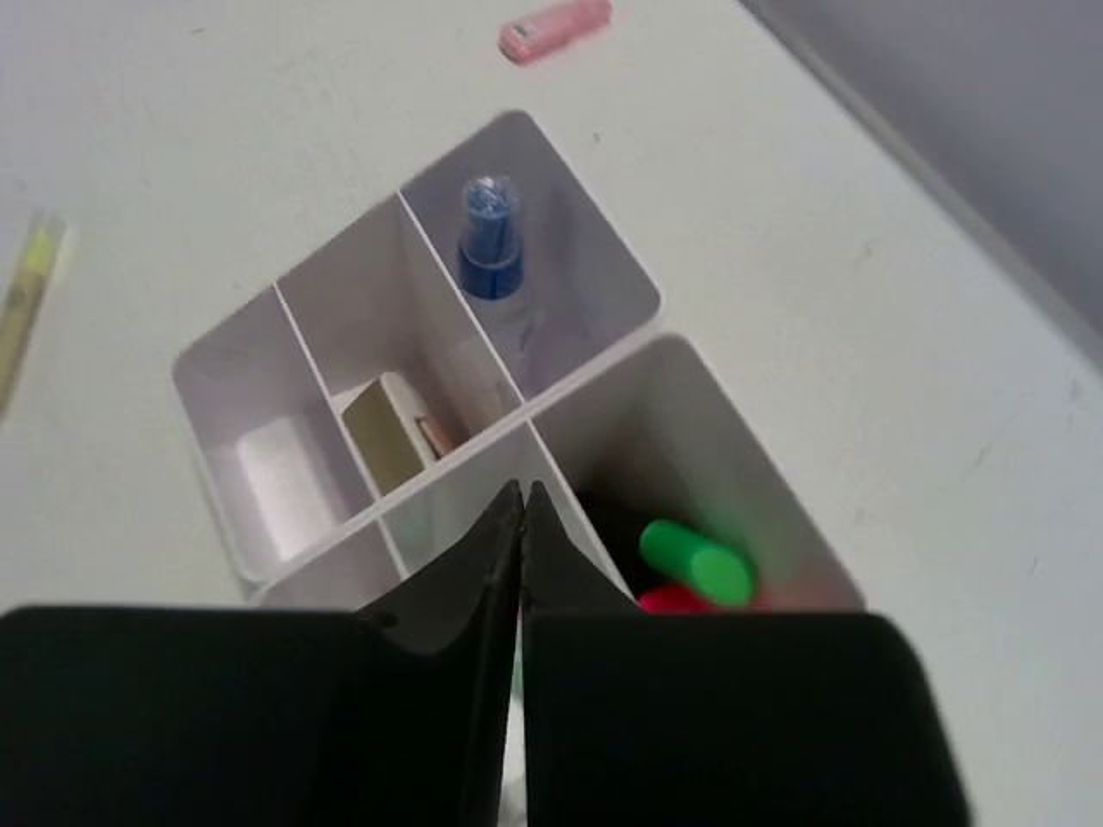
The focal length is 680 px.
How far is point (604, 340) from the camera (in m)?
0.231
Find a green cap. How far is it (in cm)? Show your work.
Position in the image: (707, 567)
Endpoints: (641, 535), (754, 591)
Size in the image = sqrt((754 - 641)**2 + (591 - 535)**2) = 126 px
Physical size ~ 4.0 cm
Distance = focal length * physical size / size in the image = 680 * 4.0 / 126 = 21.6 cm
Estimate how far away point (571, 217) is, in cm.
22.2
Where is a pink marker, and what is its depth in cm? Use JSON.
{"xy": [542, 33], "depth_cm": 43.8}
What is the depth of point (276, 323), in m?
0.251
